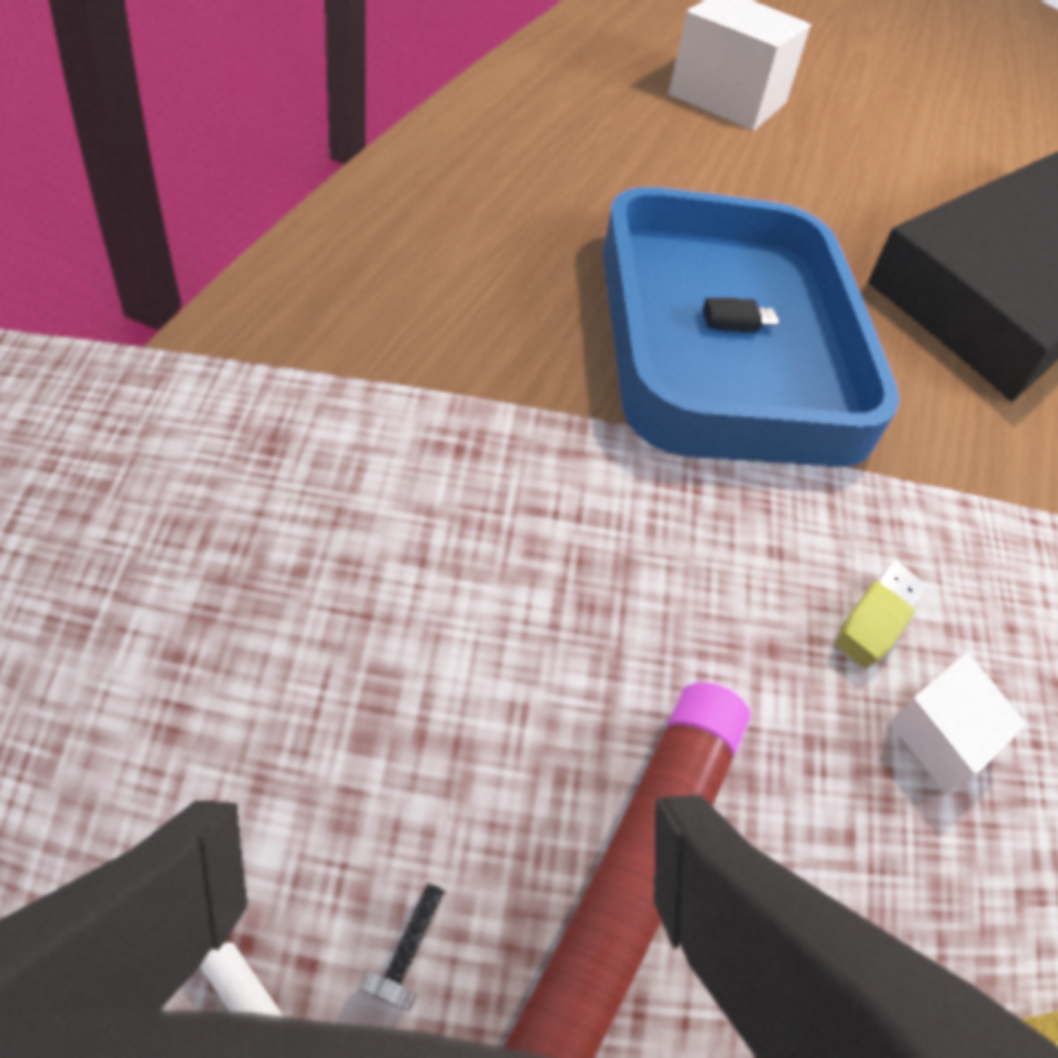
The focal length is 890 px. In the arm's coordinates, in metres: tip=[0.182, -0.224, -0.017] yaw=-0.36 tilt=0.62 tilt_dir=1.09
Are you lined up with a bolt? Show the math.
Bolt: pixel (404, 953)
Spot straight below the gripper: (441, 915)
Error right in the image ≈ -0.008 m
Error up in the image ≈ -0.010 m
Image right, in the arm's axes = (cos(yaw), sin(yaw)) = (cos(-0.36), sin(-0.36)) = (0.936, -0.352)
Image up, in the arm's axes = (-sin(yaw), cos(yaw)) = (0.352, 0.936)
Move = error right · image right + error up · image up = -0.008 · (0.936, -0.352) + (-0.010) · (0.352, 0.936) = (-0.011, -0.007) m
Goal = tip + move = (0.182, -0.224) + (-0.011, -0.007) = (0.171, -0.231) m
Length of the move = √((-0.011)² + (-0.007)²) = 0.013 m
Lined up (within 0.02 m)? 0.013 < 0.02, so yes
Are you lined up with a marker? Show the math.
Marker: pixel (627, 884)
Spot straight below the gripper: (441, 915)
Error right in the image ≈ 0.039 m
Error up in the image ≈ 0.003 m
Image right, in the arm's axes = (cos(yaw), sin(yaw)) = (cos(-0.36), sin(-0.36)) = (0.936, -0.352)
Image up, in the arm's axes = (-sin(yaw), cos(yaw)) = (0.352, 0.936)
Move = error right · image right + error up · image up = 0.039 · (0.936, -0.352) + 0.003 · (0.352, 0.936) = (0.038, -0.011) m
Goal = tip + move = (0.182, -0.224) + (0.038, -0.011) = (0.220, -0.235) m
Length of the move = √(0.038² + (-0.011)²) = 0.040 m
Lined up (within 0.02 m)? 0.040 ≥ 0.02, so no
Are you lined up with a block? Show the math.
Block: pixel (957, 724)
Spot straight below the gripper: (441, 915)
Error right in the image ≈ 0.130 m
Error up in the image ≈ 0.037 m
Image right, in the arm's axes = (cos(yaw), sin(yaw)) = (cos(-0.36), sin(-0.36)) = (0.936, -0.352)
Image up, in the arm's axes = (-sin(yaw), cos(yaw)) = (0.352, 0.936)
Move = error right · image right + error up · image up = 0.130 · (0.936, -0.352) + 0.037 · (0.352, 0.936) = (0.135, -0.011) m
Goal = tip + move = (0.182, -0.224) + (0.135, -0.011) = (0.317, -0.235) m
Length of the move = √(0.135² + (-0.011)²) = 0.135 m
Lined up (within 0.02 m)? 0.135 ≥ 0.02, so no
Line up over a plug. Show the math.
Plug: pixel (880, 616)
Spot straight below the gripper: (441, 915)
Error right in the image ≈ 0.119 m
Error up in the image ≈ 0.073 m
Image right, in the arm's axes = (cos(yaw), sin(yaw)) = (cos(-0.36), sin(-0.36)) = (0.936, -0.352)
Image up, in the arm's axes = (-sin(yaw), cos(yaw)) = (0.352, 0.936)
Move = error right · image right + error up · image up = 0.119 · (0.936, -0.352) + 0.073 · (0.352, 0.936) = (0.137, 0.026) m
Goal = tip + move = (0.182, -0.224) + (0.137, 0.026) = (0.319, -0.198) m
Length of the move = √(0.137² + 0.026²) = 0.139 m
Lined up to begin with (within 0.02 m)? 0.139 ≥ 0.02, so no
